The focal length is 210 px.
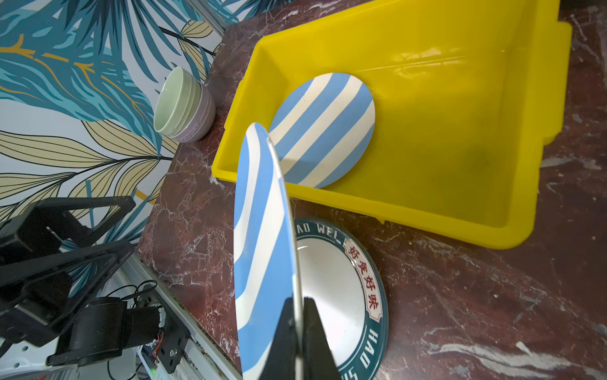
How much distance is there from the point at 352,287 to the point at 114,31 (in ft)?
2.537

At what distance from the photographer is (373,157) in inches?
11.98

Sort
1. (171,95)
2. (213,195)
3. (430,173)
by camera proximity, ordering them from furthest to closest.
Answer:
(171,95) → (213,195) → (430,173)

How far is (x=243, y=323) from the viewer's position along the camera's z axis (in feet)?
0.596

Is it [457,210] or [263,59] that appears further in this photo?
[263,59]

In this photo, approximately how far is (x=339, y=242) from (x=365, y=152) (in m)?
0.127

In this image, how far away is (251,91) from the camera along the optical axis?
0.371 m

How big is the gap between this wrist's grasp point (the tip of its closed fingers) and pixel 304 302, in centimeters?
1.0

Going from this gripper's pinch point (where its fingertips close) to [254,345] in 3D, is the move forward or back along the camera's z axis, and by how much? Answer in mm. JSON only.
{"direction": "forward", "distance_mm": 62}

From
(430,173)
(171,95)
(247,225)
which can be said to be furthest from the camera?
(171,95)

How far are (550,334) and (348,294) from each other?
0.175 m

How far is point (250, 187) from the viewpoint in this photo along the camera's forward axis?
0.572 feet

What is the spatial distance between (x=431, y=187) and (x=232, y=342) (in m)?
0.371

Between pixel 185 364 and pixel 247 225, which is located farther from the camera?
pixel 185 364

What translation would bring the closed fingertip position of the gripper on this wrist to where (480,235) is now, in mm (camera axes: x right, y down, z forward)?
(130, -18, 56)

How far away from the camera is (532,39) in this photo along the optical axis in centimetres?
16.9

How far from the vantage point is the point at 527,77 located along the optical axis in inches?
6.41

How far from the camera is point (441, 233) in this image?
166 mm

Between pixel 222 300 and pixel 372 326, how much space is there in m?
0.270

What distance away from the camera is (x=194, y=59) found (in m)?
0.708

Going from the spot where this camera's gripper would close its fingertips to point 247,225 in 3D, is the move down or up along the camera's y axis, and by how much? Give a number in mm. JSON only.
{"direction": "up", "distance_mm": 19}

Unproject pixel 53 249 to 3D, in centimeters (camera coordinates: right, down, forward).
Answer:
(-27.2, 6.6, 23.7)

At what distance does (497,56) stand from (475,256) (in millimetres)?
225

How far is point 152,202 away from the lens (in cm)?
68.8

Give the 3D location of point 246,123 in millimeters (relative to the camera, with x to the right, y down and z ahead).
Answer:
(-89, -103, 373)

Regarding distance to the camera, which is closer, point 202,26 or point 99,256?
point 99,256

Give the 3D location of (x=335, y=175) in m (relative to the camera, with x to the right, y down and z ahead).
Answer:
(0.055, -0.015, 0.315)
